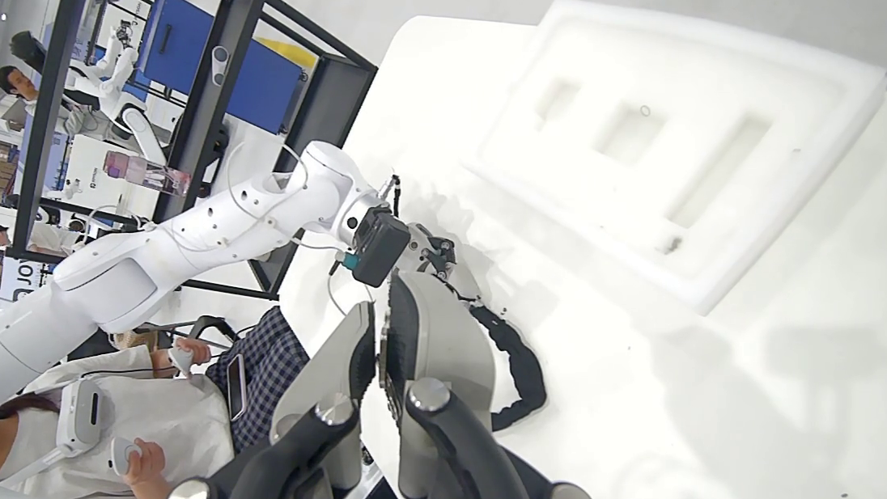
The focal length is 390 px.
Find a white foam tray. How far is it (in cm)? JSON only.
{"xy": [674, 140], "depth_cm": 31.9}
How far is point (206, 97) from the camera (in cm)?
101.2
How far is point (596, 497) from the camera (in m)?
0.355
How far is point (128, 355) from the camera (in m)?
1.036
